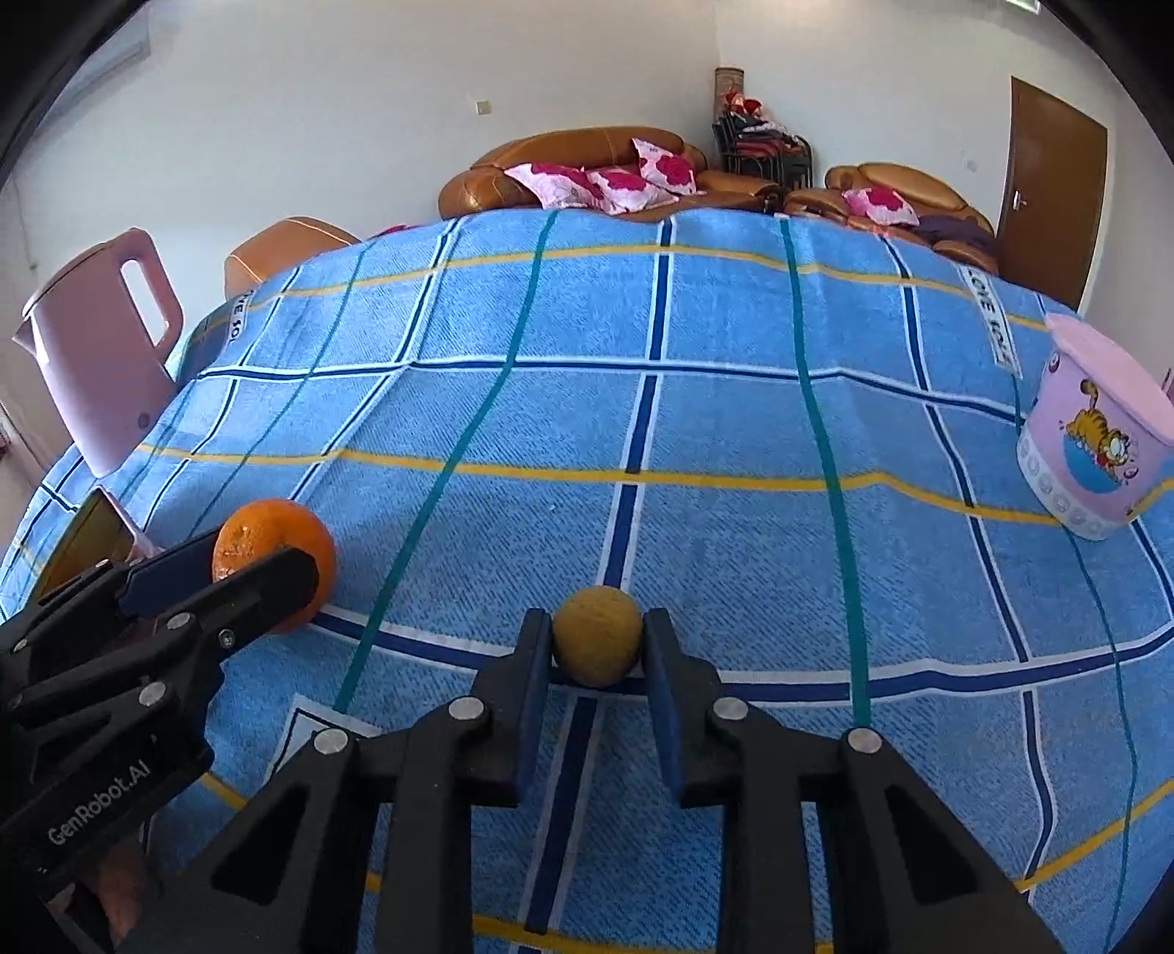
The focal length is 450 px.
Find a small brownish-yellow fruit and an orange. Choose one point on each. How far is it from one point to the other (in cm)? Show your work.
Small brownish-yellow fruit: pixel (596, 624), depth ≈ 10.9 cm
Orange: pixel (258, 528), depth ≈ 11.1 cm
Offset across the image ≈ 10.6 cm
Depth offset = 11.1 − 10.9 = 0.2 cm
Total distance = √(offset across the image² + depth offset²) = √(10.6² + 0.2²) = 10.6 cm
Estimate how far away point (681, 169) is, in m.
2.218
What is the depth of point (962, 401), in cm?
18.5
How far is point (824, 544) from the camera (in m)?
0.138
